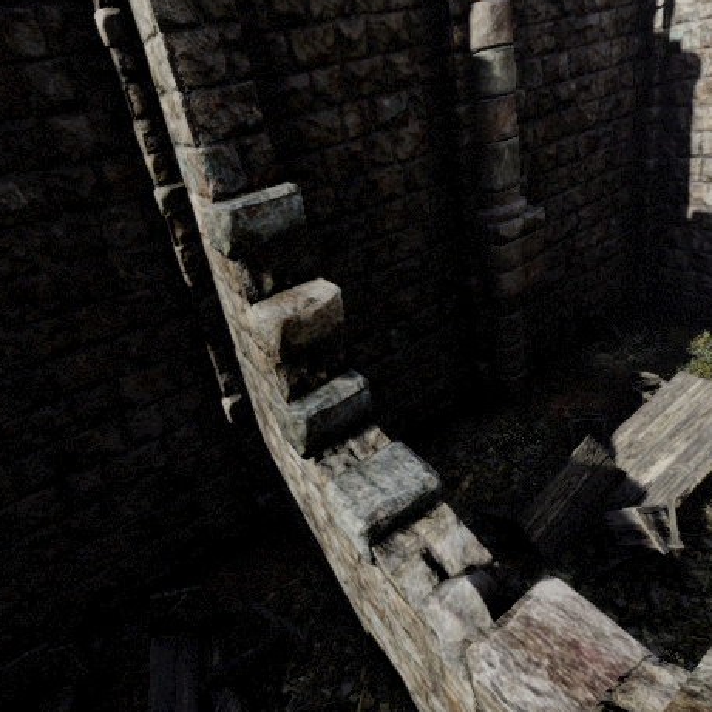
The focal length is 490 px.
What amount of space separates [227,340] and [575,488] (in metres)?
4.87

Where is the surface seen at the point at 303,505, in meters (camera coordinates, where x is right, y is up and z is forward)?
(-0.60, -1.74, 6.15)

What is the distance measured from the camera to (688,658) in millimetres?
4909

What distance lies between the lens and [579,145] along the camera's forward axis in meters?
8.58

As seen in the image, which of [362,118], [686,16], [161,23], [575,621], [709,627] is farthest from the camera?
[686,16]

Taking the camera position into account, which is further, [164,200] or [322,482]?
[164,200]

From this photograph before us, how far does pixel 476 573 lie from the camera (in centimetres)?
370

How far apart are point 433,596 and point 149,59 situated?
533 centimetres

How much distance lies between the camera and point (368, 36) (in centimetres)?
599

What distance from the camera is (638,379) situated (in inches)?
329

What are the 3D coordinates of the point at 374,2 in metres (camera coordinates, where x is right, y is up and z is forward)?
(0.24, 4.53, 5.88)

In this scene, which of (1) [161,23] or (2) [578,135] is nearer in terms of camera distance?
(1) [161,23]

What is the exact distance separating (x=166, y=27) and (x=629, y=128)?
29.1 ft

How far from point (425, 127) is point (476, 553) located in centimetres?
565

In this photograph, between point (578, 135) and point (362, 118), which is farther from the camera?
point (578, 135)

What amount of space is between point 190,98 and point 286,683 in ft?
19.6

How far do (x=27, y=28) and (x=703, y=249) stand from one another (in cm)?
1135

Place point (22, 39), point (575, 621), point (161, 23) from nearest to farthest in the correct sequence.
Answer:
point (575, 621) < point (161, 23) < point (22, 39)

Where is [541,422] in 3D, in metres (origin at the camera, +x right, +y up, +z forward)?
(3.22, -1.11, 8.53)

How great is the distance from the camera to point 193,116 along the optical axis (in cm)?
430

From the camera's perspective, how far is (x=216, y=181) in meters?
4.55

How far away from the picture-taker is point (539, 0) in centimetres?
708

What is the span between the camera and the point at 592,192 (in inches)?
361
